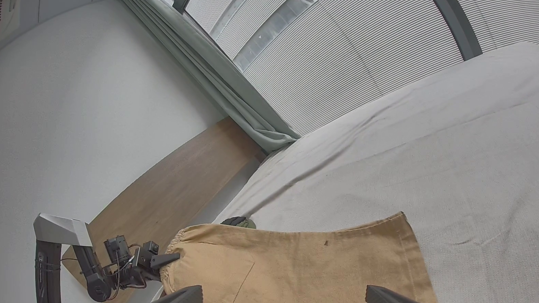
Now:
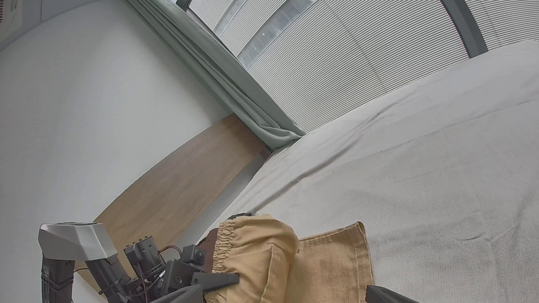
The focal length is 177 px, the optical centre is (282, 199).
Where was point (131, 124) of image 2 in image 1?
[126, 127]
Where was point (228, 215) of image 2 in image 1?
[223, 218]
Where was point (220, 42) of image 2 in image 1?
[216, 45]
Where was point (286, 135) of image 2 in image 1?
[281, 138]
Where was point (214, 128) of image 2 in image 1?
[209, 131]
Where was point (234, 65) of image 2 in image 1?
[230, 68]
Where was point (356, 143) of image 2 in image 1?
[350, 147]
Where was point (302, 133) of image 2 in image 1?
[297, 136]
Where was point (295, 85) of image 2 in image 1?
[290, 88]
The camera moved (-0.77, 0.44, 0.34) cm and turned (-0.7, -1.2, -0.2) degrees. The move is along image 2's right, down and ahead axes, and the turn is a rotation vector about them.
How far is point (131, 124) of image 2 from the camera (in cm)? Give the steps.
Same point in image 1: (126, 127)
Lens distortion: too large to triangulate
Depth by eye ≈ 83.2 cm
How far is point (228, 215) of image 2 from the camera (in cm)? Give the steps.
Same point in image 1: (223, 218)
Lens distortion: small
Corrected for the turn = (223, 218) rotated by (0.7, 1.2, 0.2) degrees = (227, 215)
Disparity in x = 227 - 228 = -1 px, too small to triangulate
Depth by eye ≈ 86.7 cm
